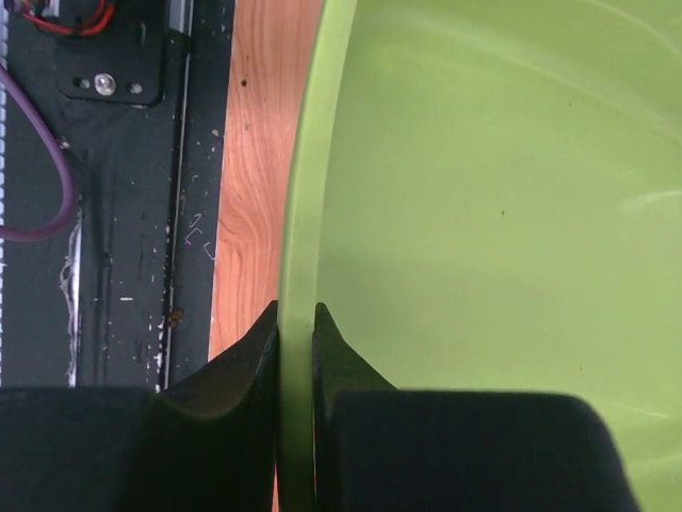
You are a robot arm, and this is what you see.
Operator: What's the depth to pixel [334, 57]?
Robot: About 112 millimeters from the camera.
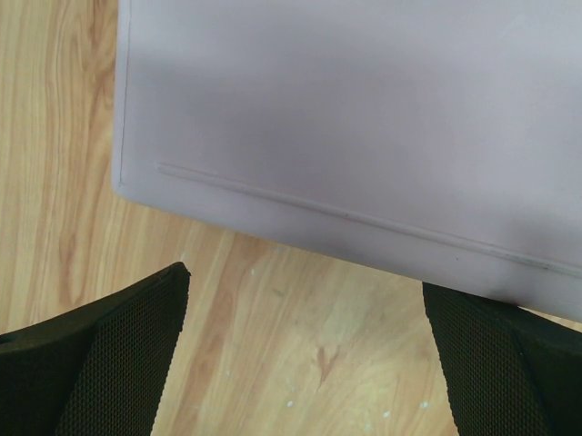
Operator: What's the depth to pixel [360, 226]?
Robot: About 101 millimeters from the camera.
